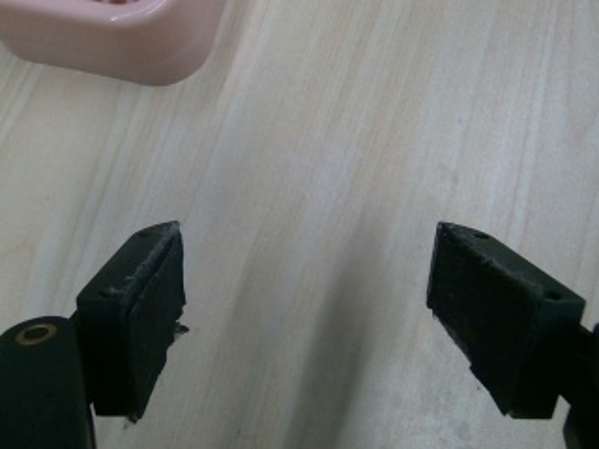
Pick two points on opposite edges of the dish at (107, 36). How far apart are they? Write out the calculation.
Actual size ≈ 7.5 cm
Opposite edges: (2, 43), (212, 43)
Apparent size = 212 - 2 = 210 px
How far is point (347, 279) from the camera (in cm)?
13.4
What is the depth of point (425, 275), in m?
0.133
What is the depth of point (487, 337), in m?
0.078
